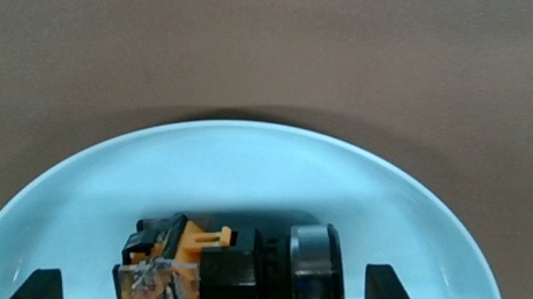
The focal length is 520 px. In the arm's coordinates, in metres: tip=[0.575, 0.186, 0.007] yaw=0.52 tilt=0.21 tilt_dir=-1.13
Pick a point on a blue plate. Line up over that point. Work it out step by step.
Blue plate: pixel (85, 198)
Going straight down, the gripper lands at: (217, 278)
Error right in the picture ≈ -0.045 m
Error up in the picture ≈ 0.021 m
Picture right, in the arm's axes = (cos(yaw), sin(yaw)) = (cos(0.52), sin(0.52)) = (0.868, 0.497)
Picture up, in the arm's axes = (-sin(yaw), cos(yaw)) = (-0.497, 0.868)
Move = error right · picture right + error up · picture up = -0.045 · (0.868, 0.497) + 0.021 · (-0.497, 0.868) = (-0.049, -0.004) m
Goal = tip + move = (0.575, 0.186) + (-0.049, -0.004) = (0.526, 0.182) m
Distance to move = √((-0.049)² + (-0.004)²) = 0.049 m
Lined up before the move (within 0.02 m)? 0.049 ≥ 0.02, so no
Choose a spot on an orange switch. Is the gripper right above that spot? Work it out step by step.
Orange switch: pixel (220, 292)
Going straight down, the gripper lands at: (217, 278)
Error right in the picture ≈ 0.003 m
Error up in the picture ≈ 0.007 m, after correcting for the viewing angle (in raw pixels, the point is below the landing spot)
Picture right, in the arm's axes = (cos(yaw), sin(yaw)) = (cos(0.52), sin(0.52)) = (0.868, 0.497)
Picture up, in the arm's axes = (-sin(yaw), cos(yaw)) = (-0.497, 0.868)
Move = error right · picture right + error up · picture up = 0.003 · (0.868, 0.497) + 0.007 · (-0.497, 0.868) = (-0.001, 0.008) m
Goal = tip + move = (0.575, 0.186) + (-0.001, 0.008) = (0.574, 0.194) m
Distance to move = √((-0.001)² + 0.008²) = 0.008 m
Lined up (within 0.02 m)? 0.008 < 0.02, so yes
